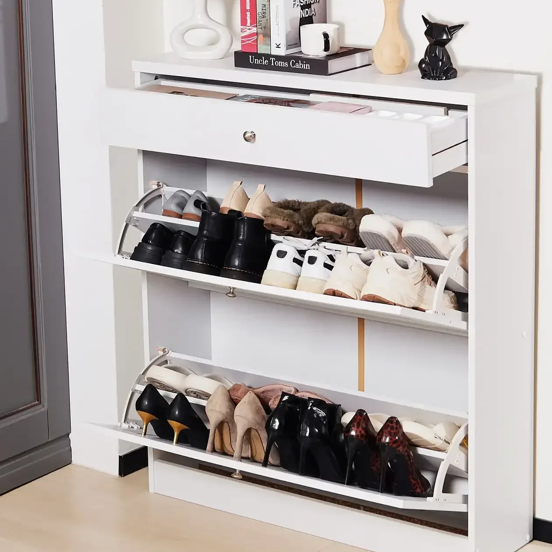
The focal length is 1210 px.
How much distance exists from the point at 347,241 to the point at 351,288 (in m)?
0.20

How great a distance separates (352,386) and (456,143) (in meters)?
0.85

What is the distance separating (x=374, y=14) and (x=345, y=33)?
9 cm

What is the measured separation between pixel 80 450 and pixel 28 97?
947 millimetres

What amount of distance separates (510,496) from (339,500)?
0.45 m

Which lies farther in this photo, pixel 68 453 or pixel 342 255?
pixel 68 453

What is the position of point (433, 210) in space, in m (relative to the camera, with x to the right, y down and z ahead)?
(0.36, -0.15, 2.80)

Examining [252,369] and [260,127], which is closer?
[260,127]

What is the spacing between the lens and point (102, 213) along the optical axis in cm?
310

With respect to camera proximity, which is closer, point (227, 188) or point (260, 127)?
point (260, 127)

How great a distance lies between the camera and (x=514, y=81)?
2.53m

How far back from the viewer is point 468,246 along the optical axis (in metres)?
2.48

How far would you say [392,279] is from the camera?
8.27ft

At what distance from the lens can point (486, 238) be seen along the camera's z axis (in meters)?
2.46

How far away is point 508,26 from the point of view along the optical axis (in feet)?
8.54

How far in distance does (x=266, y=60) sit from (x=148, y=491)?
45.0 inches

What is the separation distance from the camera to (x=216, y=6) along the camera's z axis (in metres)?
3.10

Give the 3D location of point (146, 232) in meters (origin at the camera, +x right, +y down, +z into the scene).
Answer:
(-0.31, -0.10, 2.92)

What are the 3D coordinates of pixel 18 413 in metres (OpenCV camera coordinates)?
(-0.66, 0.35, 3.15)

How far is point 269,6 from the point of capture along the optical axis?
2768 mm

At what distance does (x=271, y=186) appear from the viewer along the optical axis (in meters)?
3.05
